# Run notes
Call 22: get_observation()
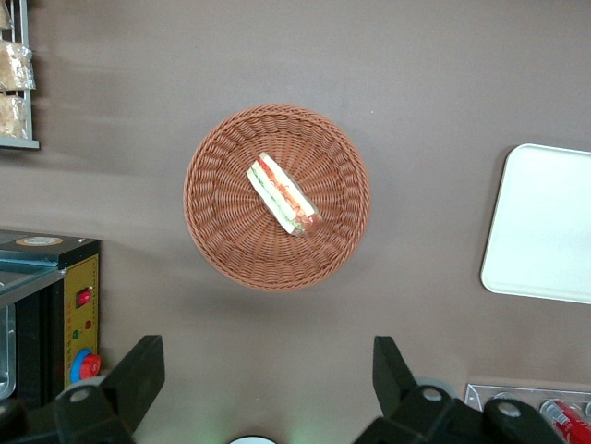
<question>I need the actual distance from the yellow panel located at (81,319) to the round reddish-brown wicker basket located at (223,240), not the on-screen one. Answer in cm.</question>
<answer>Around 25.6 cm, point to point.</answer>
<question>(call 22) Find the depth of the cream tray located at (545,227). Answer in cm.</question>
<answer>Around 63.0 cm.</answer>
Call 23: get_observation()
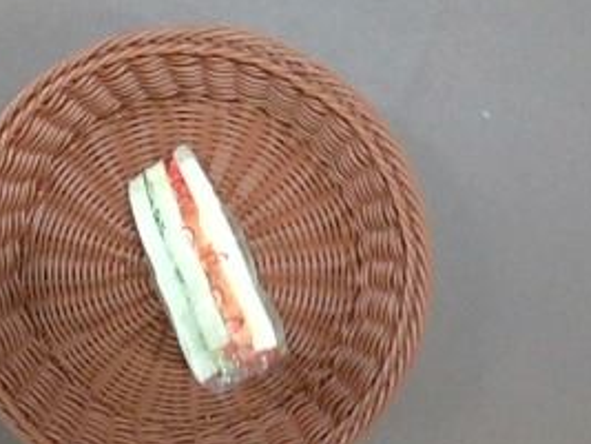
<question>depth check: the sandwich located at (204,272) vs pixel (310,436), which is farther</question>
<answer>Pixel (310,436), I'd say.</answer>
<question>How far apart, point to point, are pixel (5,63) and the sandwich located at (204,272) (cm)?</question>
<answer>I get 20.1 cm.</answer>
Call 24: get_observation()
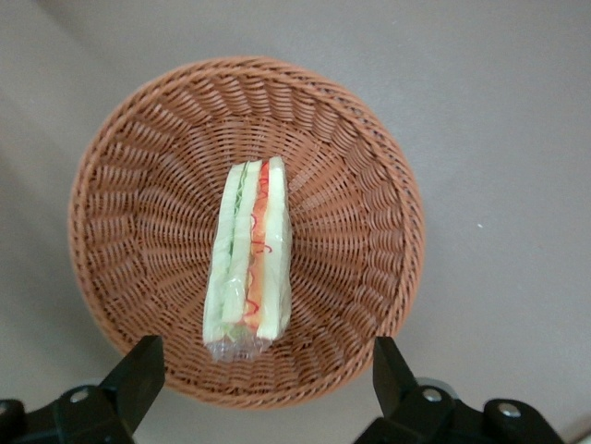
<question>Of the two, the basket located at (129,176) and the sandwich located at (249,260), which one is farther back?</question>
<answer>The farther one is the basket.</answer>
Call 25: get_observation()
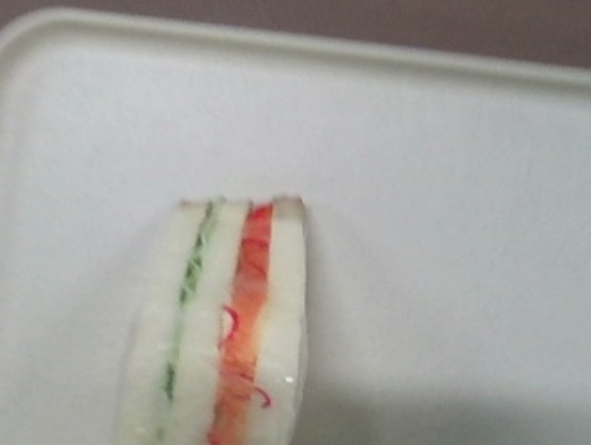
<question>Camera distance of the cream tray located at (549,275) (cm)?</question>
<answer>It's roughly 25.6 cm from the lens.</answer>
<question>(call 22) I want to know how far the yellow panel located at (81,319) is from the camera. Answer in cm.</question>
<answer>Roughly 57.2 cm.</answer>
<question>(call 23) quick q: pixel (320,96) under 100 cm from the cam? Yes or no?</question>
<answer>Yes</answer>
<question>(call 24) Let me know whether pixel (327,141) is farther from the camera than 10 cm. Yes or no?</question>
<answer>Yes</answer>
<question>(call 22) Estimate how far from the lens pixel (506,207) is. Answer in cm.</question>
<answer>Roughly 62.3 cm from the viewpoint.</answer>
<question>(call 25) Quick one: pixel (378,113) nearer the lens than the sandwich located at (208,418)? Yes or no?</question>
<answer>No</answer>
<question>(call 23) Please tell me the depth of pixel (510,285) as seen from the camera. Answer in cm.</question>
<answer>59.0 cm or so.</answer>
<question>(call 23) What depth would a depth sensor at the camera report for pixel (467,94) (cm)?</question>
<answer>The depth is 57.3 cm.</answer>
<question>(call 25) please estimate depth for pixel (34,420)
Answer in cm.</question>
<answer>Approximately 24.8 cm.</answer>
